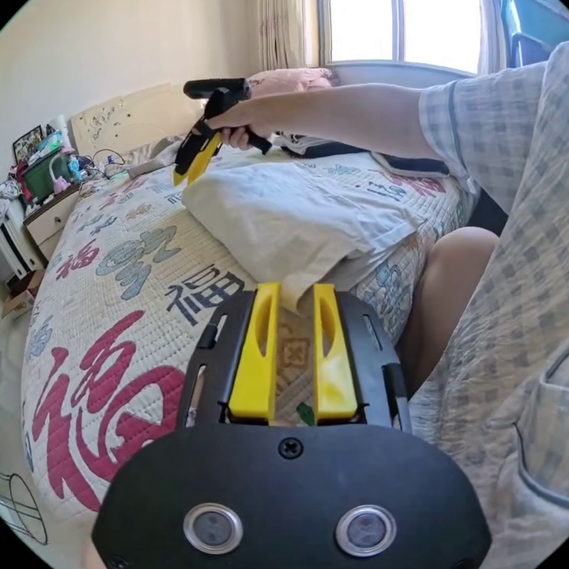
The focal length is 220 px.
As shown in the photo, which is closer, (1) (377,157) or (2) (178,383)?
(2) (178,383)

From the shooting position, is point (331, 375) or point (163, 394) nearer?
point (331, 375)

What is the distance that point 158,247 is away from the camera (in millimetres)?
302

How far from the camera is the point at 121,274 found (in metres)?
0.263

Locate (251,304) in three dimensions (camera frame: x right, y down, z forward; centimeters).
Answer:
(-1.6, 1.0, 10.4)

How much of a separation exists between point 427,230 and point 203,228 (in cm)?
37.2

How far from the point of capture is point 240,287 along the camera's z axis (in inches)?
8.43

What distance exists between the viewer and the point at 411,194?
1.223ft

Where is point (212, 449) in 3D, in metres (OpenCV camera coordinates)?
(-0.019, 0.043, 0.045)

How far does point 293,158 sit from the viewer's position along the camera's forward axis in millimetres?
570

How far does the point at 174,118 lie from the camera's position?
153.5cm

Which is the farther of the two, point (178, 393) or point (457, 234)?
point (457, 234)

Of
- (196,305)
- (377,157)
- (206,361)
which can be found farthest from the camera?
(377,157)

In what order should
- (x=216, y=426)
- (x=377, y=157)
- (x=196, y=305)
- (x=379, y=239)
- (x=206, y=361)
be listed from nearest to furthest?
1. (x=216, y=426)
2. (x=206, y=361)
3. (x=196, y=305)
4. (x=379, y=239)
5. (x=377, y=157)

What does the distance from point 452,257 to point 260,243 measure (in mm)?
253

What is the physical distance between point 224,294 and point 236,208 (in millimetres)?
126

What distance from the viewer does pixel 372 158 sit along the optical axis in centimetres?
57.3

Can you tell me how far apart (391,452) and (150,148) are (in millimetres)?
1808

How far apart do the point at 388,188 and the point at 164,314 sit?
0.454 m

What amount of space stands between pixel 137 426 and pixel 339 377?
15.2cm

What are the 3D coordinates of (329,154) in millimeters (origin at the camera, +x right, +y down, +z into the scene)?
(135, -400, 586)

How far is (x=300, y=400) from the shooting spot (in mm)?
149

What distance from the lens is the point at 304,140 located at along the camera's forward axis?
0.552 m
